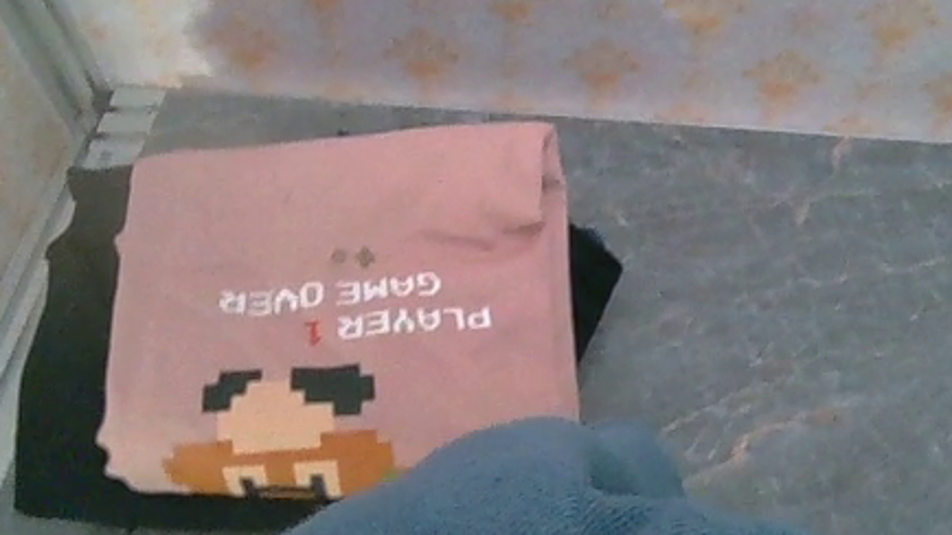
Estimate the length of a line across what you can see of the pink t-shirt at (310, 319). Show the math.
True size ≈ 23.5 cm
Edges: (113, 335), (568, 300)
Size in the image = √((568 − 113)² + (335 − 300)²) = 456 px
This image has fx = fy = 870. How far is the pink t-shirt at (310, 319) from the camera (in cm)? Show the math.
Depth = focal length × true size ÷ size in the image = 870 × 23.5 ÷ 456 = 44.8 cm
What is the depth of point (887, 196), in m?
0.662
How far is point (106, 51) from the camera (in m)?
0.694
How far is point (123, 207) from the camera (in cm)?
48.3
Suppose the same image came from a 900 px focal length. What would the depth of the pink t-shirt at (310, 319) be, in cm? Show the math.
Depth = focal length × true size ÷ size in the image = 900 × 23.5 ÷ 456 = 46.4 cm
